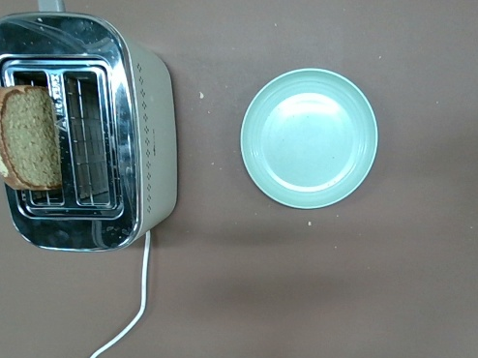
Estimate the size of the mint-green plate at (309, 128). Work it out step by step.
Physical span ≈ 19.9 cm
Edges: (309, 69), (309, 208)
Apparent span = 208 − 69 = 139 px
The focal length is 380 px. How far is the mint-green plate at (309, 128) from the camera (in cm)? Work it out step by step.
Distance from the camera = focal length × physical span / apparent span = 380 × 19.9 / 139 = 54.4 cm
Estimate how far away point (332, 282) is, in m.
0.63
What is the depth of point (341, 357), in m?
0.66
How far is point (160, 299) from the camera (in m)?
0.64
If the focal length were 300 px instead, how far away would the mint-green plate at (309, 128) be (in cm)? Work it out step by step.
Distance from the camera = focal length × physical span / apparent span = 300 × 19.9 / 139 = 42.9 cm
